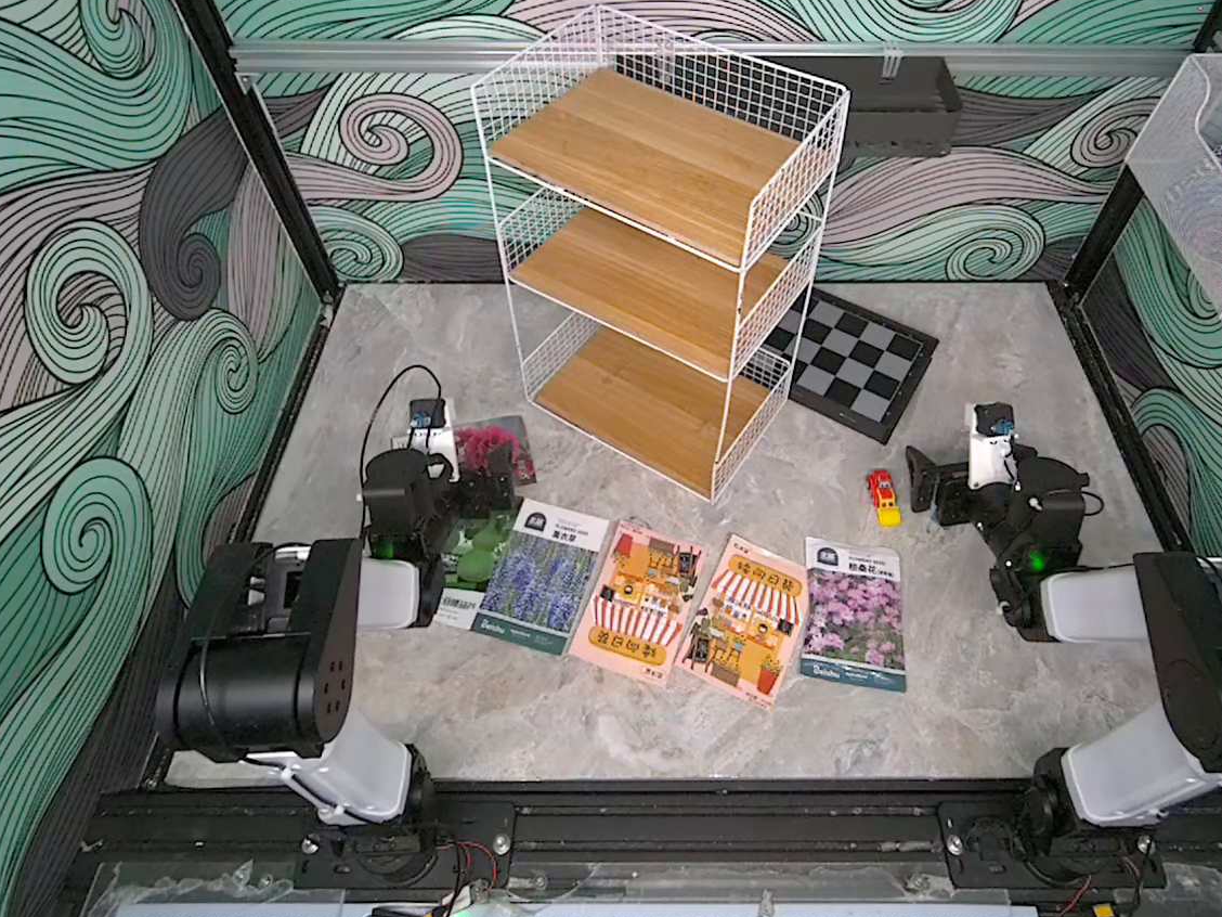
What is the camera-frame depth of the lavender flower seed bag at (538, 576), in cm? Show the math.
Opposite edges: (519, 647), (557, 505)
Physical span ≈ 17.2 cm
Apparent span = sqrt((557 - 519)^2 + (647 - 505)^2) = 147 px
Focal length ≈ 790 px
Distance = focal length * physical span / apparent span = 790 * 17.2 / 147 = 92.4 cm
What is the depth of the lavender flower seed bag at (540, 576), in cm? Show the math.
Opposite edges: (492, 563), (589, 589)
Physical span ≈ 12.2 cm
Apparent span = sqrt((589 - 492)^2 + (589 - 563)^2) = 100 px
Distance = focal length * physical span / apparent span = 790 * 12.2 / 100 = 96.4 cm
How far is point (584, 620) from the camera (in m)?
0.889
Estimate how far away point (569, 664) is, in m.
0.865
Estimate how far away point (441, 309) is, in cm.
121.3
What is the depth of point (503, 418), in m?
1.077
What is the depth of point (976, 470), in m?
0.837
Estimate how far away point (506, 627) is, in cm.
88.9
